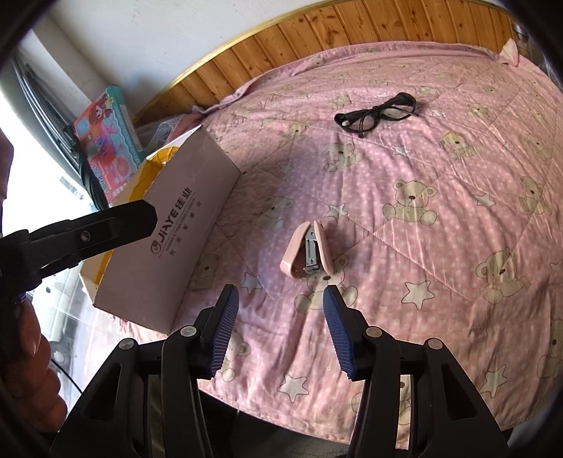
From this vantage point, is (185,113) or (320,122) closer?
(320,122)

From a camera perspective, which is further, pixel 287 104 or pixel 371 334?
pixel 287 104

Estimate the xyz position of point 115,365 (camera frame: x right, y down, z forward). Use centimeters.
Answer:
(-5.8, 4.7, 4.9)

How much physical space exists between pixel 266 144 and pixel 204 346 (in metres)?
0.400

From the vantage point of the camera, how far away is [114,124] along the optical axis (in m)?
0.627

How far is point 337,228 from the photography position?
0.753 feet

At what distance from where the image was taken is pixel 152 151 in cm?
76.0

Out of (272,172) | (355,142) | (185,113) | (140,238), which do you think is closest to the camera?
(140,238)

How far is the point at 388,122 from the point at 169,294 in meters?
0.417

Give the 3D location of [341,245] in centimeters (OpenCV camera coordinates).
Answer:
(6.4, 1.3, 21.6)

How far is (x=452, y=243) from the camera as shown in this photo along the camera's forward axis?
15.6 centimetres

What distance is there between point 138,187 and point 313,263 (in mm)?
433

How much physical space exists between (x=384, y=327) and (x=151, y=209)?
18.4 cm

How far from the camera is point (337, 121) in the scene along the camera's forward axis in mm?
309

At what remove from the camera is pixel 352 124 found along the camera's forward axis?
0.294 meters

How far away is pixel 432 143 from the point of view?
221 millimetres

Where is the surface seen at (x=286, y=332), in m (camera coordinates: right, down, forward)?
(0.007, 0.093, 0.188)

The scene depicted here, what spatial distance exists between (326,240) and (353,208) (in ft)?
0.160

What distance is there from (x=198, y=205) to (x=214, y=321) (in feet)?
0.843

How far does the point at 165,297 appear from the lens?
26.0 centimetres

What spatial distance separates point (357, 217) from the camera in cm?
22.6

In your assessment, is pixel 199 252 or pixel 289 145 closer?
pixel 199 252

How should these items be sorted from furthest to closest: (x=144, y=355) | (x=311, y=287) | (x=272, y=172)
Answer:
(x=272, y=172), (x=311, y=287), (x=144, y=355)
